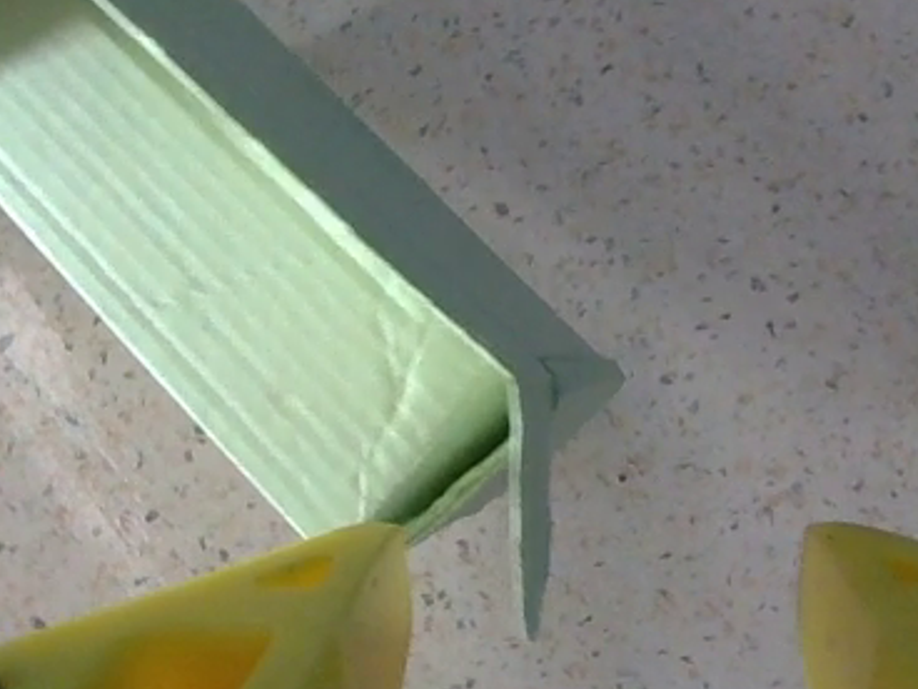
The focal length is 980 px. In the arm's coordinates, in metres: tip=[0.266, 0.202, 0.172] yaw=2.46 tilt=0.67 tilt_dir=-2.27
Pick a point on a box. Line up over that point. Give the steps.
Box: pixel (210, 220)
Where the gripper would land: (593, 477)
Gap right in the image ≈ -0.056 m
Gap up in the image ≈ 0.044 m
Image right, in the arm's axes = (cos(yaw), sin(yaw)) = (cos(2.46), sin(2.46)) = (-0.777, 0.630)
Image up, in the arm's axes = (-sin(yaw), cos(yaw)) = (-0.630, -0.777)
Move = gap right * image right + gap up * image up = -0.056 * (-0.777, 0.630) + 0.044 * (-0.630, -0.777) = (0.016, -0.069) m
Goal = tip + move = (0.266, 0.202) + (0.016, -0.069) = (0.282, 0.133) m
Length of the move = sqrt(0.016^2 + (-0.069)^2) = 0.071 m
Lined up to begin with (within 0.02 m)? 0.071 >= 0.02, so no
